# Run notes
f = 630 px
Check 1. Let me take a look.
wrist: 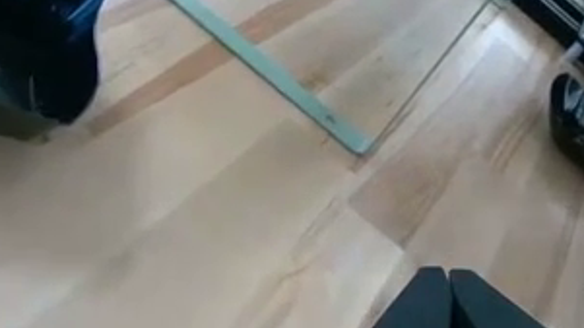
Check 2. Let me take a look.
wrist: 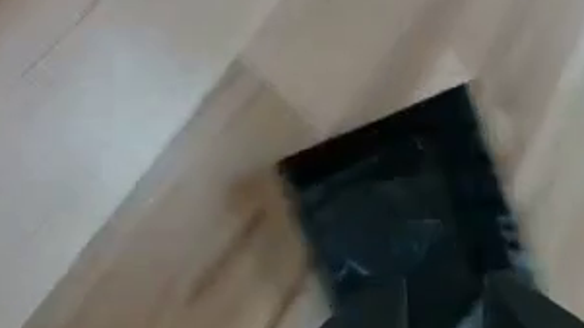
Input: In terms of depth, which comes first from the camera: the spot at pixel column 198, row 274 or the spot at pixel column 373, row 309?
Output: The spot at pixel column 373, row 309.
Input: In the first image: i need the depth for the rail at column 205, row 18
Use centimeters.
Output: 35.9 centimetres.
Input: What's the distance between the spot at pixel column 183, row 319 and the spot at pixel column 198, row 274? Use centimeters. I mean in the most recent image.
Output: 0.9 centimetres.
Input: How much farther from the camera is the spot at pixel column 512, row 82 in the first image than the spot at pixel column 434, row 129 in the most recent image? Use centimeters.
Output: 33.3 centimetres.
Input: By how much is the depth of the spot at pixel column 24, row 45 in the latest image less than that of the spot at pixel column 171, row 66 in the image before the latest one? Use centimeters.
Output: 20.2 centimetres.
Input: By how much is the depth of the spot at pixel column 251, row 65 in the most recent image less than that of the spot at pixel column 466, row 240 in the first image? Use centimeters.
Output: 19.3 centimetres.
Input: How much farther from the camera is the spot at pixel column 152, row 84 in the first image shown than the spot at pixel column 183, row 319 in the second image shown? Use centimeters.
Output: 18.0 centimetres.
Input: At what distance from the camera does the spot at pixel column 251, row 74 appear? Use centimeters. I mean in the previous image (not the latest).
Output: 34.7 centimetres.
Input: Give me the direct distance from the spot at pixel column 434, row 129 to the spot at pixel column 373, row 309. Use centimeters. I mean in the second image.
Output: 7.9 centimetres.
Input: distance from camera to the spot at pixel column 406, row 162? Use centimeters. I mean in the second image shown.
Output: 15.1 centimetres.
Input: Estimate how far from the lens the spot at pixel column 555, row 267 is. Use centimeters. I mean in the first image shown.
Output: 35.7 centimetres.
